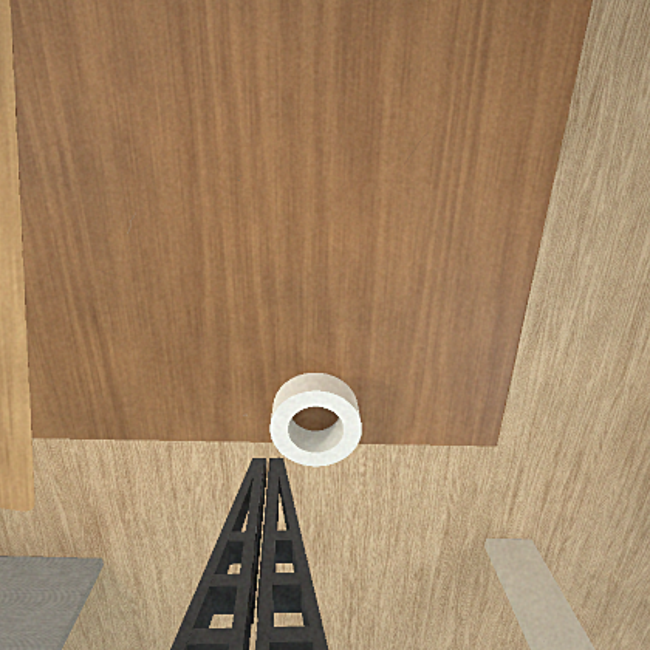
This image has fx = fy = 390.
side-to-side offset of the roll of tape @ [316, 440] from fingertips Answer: Close to 2.1 cm right.
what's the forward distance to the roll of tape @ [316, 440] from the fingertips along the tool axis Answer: Roughly 9.9 cm ahead of the tips.
